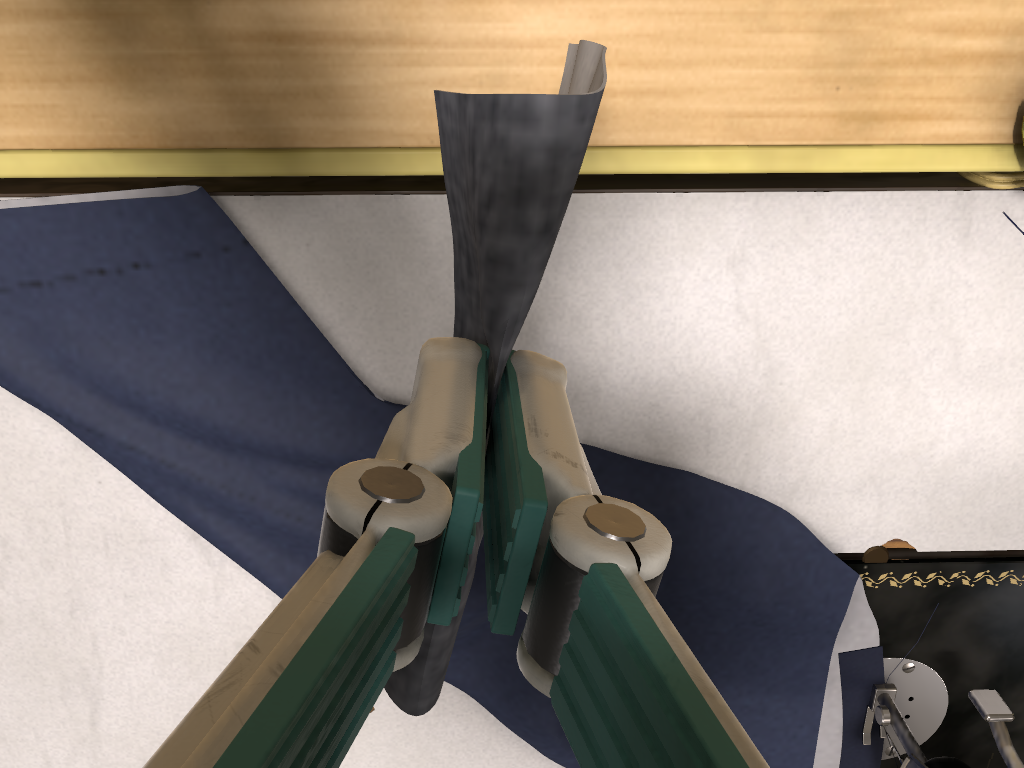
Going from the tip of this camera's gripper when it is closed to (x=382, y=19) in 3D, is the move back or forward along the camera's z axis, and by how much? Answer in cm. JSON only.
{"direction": "forward", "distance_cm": 12.2}

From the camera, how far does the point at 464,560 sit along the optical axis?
0.437 ft

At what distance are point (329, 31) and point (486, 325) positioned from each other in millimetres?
175

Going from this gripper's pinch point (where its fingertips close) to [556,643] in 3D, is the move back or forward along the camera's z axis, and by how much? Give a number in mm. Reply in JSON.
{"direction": "back", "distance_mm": 45}

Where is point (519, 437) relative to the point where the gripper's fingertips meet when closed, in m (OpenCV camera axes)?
(0.006, -0.001, -0.025)

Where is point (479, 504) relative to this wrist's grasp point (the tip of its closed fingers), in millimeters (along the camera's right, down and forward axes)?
(1, 7, -42)

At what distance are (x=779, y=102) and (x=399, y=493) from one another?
0.788 feet

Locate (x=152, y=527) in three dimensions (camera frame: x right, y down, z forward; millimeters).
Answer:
(-154, 62, 396)

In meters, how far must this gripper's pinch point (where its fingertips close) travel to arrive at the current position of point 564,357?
0.201

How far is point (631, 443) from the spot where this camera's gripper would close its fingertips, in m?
0.222

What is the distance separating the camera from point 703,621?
419mm

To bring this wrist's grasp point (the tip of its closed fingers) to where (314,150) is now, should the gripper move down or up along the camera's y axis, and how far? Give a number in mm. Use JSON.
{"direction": "up", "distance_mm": 88}

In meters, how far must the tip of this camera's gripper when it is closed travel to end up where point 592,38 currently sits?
0.178

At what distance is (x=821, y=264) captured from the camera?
0.358m

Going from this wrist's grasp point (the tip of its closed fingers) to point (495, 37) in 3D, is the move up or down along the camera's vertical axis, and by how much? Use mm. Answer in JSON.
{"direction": "up", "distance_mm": 122}

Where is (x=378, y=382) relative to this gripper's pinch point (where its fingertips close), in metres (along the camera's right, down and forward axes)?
(-0.049, -0.010, 0.200)

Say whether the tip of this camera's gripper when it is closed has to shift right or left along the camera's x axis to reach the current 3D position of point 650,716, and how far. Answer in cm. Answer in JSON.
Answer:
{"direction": "right", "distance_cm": 2.0}

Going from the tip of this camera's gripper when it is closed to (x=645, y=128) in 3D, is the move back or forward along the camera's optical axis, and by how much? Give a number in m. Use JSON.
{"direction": "forward", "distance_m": 0.138}

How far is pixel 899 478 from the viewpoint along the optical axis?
1.302 feet

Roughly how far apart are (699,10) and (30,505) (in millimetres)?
328
